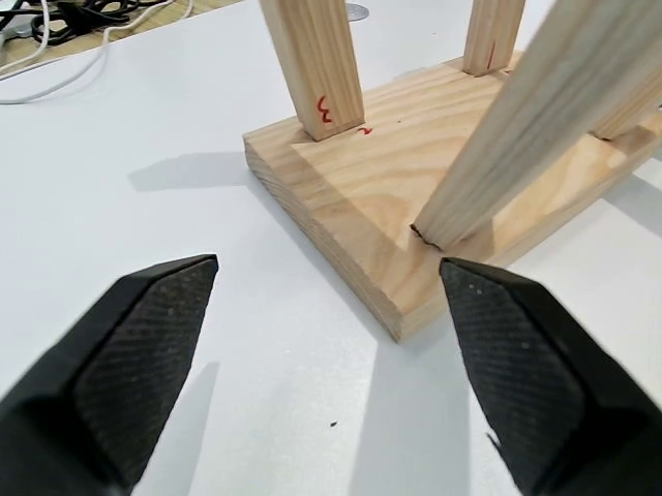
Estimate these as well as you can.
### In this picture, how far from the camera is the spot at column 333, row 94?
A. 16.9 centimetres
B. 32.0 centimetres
A.

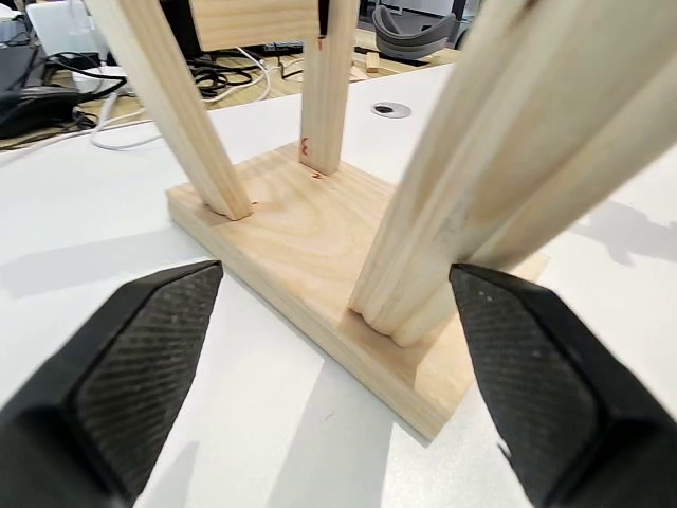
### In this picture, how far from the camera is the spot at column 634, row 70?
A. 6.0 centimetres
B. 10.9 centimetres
A.

